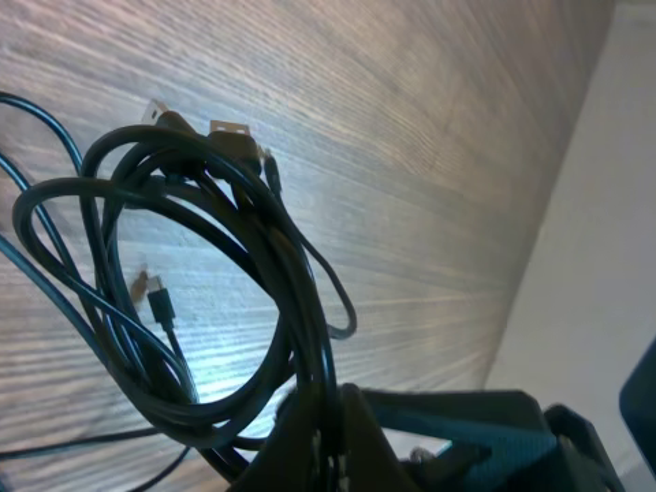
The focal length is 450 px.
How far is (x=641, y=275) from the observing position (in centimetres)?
68.0

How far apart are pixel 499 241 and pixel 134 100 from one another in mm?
548

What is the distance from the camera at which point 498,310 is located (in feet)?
2.396

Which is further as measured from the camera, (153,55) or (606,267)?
(606,267)

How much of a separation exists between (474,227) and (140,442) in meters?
0.425

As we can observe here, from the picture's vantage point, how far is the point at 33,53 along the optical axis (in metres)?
0.158

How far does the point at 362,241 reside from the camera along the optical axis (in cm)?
35.7

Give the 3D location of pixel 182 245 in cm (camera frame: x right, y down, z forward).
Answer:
(-7.5, 0.0, 22.9)

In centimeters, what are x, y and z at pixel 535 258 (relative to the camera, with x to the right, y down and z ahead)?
(36.8, 2.3, 78.1)

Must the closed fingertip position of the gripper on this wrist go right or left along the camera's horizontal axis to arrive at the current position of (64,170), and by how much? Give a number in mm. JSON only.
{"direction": "left", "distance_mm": 105}

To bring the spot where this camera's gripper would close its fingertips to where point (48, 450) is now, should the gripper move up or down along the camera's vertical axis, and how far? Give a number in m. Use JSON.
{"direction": "down", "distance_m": 0.062}

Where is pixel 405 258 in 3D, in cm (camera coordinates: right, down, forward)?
(7.4, 1.2, 42.2)

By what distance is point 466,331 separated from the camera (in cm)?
63.4

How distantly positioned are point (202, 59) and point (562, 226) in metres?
0.722

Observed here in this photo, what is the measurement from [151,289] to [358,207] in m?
0.168

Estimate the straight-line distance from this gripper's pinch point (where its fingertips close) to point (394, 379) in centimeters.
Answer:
41.5

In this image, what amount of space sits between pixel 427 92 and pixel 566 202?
1.693 feet

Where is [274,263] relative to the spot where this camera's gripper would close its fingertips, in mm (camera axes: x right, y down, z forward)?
(-13, -30, 9)

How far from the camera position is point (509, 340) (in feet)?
2.610

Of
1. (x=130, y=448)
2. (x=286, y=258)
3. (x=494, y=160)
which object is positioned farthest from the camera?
(x=494, y=160)

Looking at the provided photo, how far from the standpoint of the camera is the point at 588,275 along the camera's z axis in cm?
72.7

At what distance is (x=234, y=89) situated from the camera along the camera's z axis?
0.225 metres

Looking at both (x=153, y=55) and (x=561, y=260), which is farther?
(x=561, y=260)

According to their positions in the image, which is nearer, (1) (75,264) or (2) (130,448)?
(1) (75,264)

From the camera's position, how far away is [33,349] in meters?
0.188

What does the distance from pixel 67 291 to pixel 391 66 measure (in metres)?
0.251

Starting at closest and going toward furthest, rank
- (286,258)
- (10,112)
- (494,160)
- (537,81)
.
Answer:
(286,258), (10,112), (494,160), (537,81)
